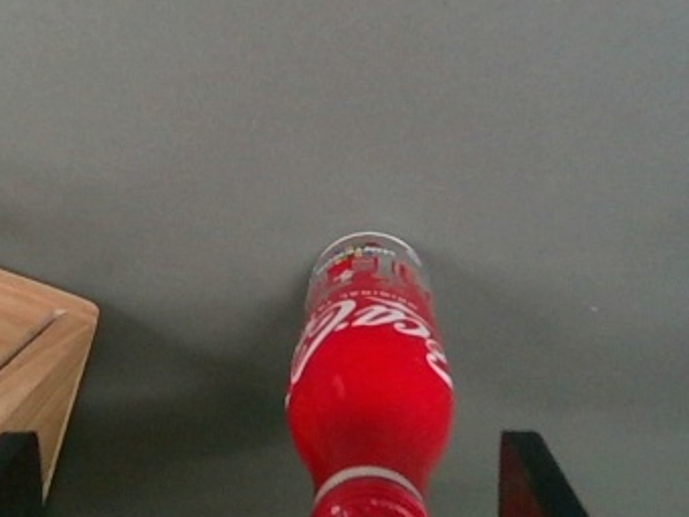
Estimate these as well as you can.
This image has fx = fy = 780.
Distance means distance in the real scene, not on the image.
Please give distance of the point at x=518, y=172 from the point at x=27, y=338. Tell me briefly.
They're about 8.3 inches apart.
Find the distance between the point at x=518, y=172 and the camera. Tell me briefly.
13.1 inches or so.
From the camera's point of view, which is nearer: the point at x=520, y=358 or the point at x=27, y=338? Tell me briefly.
The point at x=27, y=338, I think.
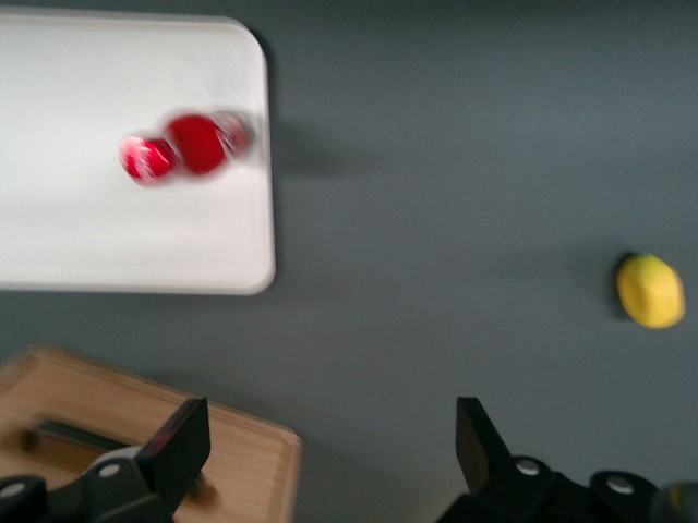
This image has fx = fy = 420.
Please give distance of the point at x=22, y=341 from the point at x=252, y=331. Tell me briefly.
They're about 10.8 inches apart.
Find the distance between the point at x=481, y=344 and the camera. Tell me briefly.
20.1 inches or so.
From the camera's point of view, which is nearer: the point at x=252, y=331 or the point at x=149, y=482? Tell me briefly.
The point at x=149, y=482, I think.
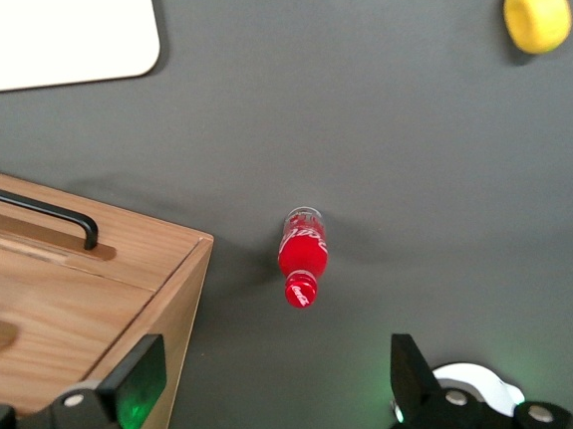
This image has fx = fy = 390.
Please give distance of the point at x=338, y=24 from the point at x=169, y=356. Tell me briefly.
They're about 16.5 inches apart.
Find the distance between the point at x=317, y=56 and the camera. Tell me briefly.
17.4 inches or so.
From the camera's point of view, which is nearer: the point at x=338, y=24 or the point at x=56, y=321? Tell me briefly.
The point at x=56, y=321, I think.
